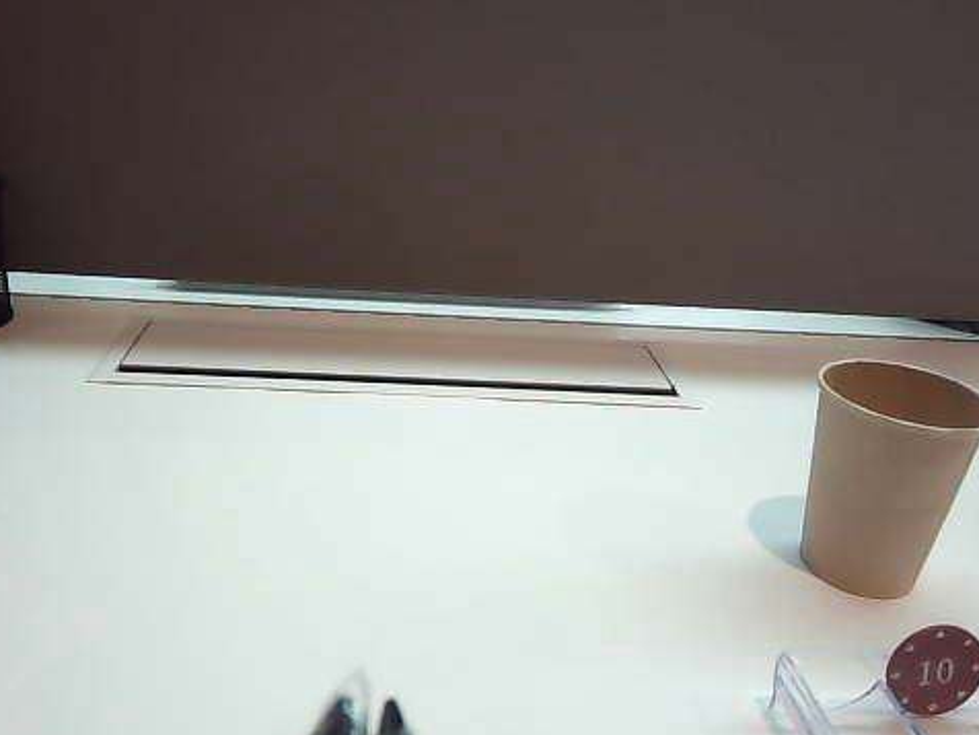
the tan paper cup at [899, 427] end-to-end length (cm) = 11
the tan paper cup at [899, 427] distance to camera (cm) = 39
